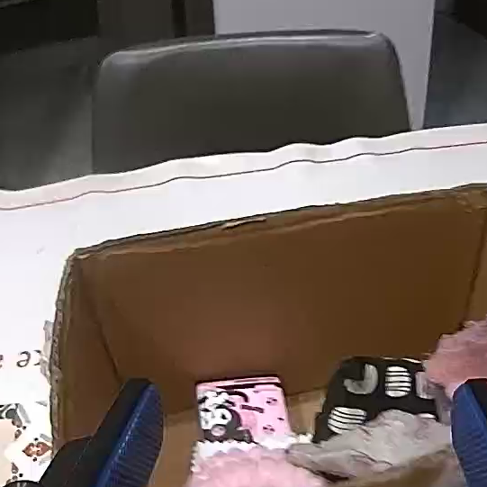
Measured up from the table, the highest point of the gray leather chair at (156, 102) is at 9.6 cm.
